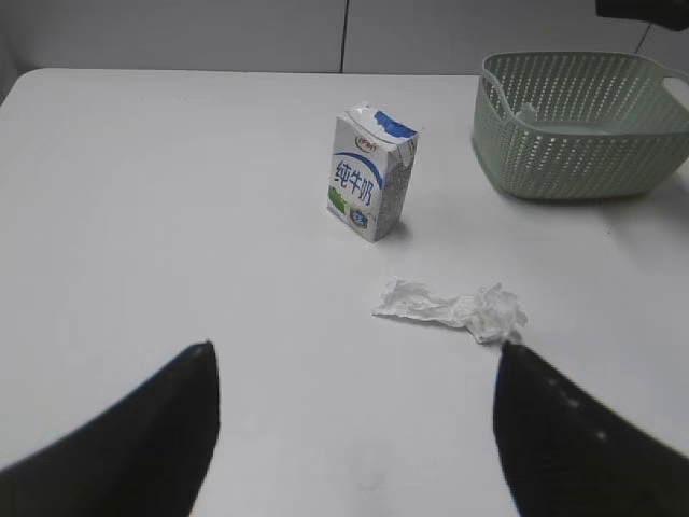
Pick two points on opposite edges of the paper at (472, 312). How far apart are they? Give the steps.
Actual size: about 10.6 cm
Edge pixels: (378, 306), (525, 316)
Size in the image = sqrt((525 - 378)^2 + (316 - 306)^2) = 147 px
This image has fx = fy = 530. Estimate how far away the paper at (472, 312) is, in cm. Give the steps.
Distance from the camera = focal length * actual size / size in the image = 530 * 10.6 / 147 = 38.2 cm
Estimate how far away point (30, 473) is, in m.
0.070
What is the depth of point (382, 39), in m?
0.660
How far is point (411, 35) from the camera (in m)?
0.660
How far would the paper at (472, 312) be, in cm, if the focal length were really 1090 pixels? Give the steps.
Distance from the camera = focal length * actual size / size in the image = 1090 * 10.6 / 147 = 78.6 cm
